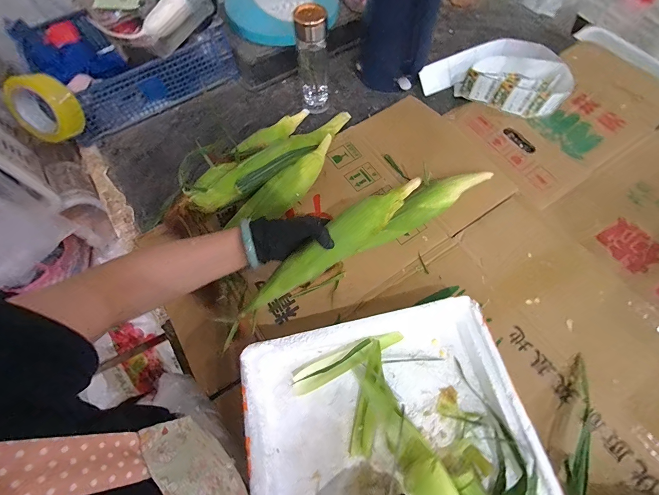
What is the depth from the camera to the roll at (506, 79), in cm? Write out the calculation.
Opposite edges: (423, 67), (566, 98)
True size across the line of sight ≈ 33.5 cm
Size in the image = √((566 − 423)² + (98 − 67)²) = 146 px
Focal length ≈ 300 px
Depth = focal length × true size / size in the image = 300 × 33.5 / 146 = 68.8 cm
